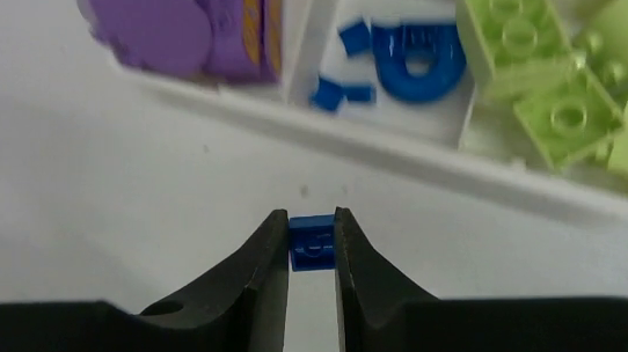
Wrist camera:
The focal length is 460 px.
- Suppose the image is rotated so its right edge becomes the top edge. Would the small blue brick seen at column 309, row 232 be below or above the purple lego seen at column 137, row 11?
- Above
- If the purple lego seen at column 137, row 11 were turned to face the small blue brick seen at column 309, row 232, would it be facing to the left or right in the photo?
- Right
